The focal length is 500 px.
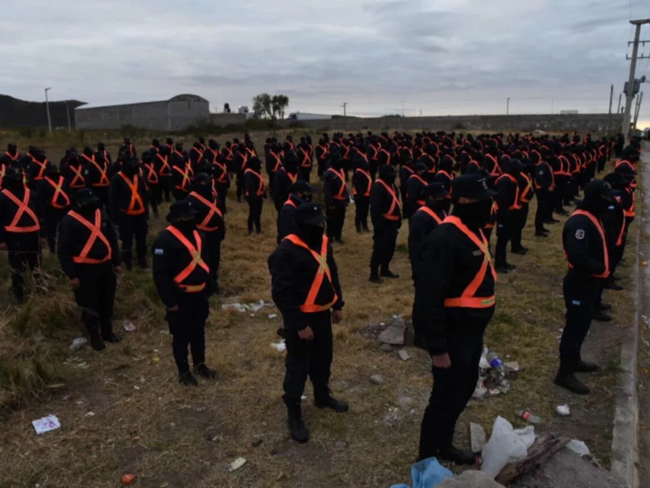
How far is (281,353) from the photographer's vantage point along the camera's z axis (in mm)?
5508

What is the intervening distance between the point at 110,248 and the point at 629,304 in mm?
6727

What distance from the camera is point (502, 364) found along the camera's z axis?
4.96m

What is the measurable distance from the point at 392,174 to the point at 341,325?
2543 millimetres

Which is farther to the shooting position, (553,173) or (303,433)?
(553,173)

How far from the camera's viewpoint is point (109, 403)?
4.70 m

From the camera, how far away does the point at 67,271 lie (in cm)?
535

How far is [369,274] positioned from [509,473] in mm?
5347

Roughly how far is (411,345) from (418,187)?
9.64ft

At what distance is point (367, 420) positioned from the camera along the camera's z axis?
4.32 m

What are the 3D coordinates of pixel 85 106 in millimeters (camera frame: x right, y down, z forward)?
(-24840, -14306, 52205)

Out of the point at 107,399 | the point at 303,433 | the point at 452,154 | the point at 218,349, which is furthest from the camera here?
the point at 452,154

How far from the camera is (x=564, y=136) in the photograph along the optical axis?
69.3 ft

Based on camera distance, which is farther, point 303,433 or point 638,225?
point 638,225

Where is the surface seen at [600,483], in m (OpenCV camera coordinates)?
(1.81, 1.57, 3.22)

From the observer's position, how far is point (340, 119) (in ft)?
212

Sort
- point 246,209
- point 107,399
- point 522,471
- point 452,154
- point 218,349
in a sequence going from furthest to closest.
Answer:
point 452,154 > point 246,209 > point 218,349 > point 107,399 > point 522,471

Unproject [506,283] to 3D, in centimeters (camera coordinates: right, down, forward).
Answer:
(291, 63, 790)

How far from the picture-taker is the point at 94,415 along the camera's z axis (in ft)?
14.8

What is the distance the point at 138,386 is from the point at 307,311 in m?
2.22

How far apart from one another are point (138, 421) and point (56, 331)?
2253mm

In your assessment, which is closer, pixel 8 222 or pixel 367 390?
pixel 367 390

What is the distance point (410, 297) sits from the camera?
7180mm
